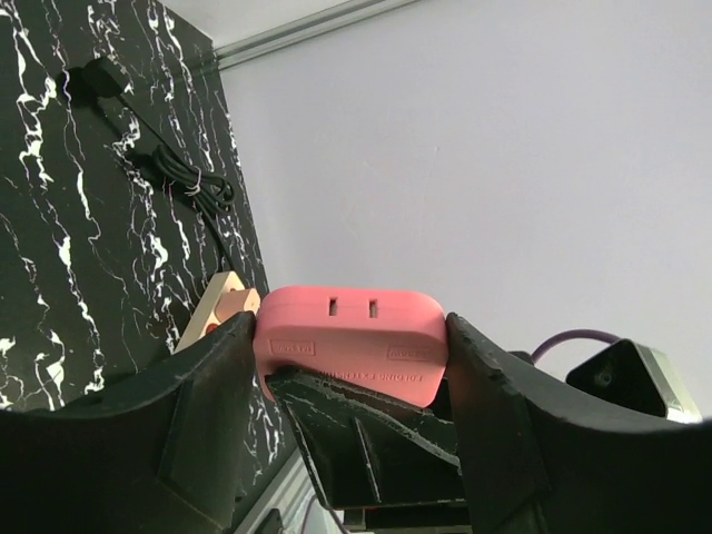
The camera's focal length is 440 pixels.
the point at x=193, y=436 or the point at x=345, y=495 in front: The point at x=193, y=436
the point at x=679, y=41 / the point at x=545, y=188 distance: 27.3 centimeters
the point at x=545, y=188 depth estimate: 70.2 centimeters
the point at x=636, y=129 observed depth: 66.1 centimeters
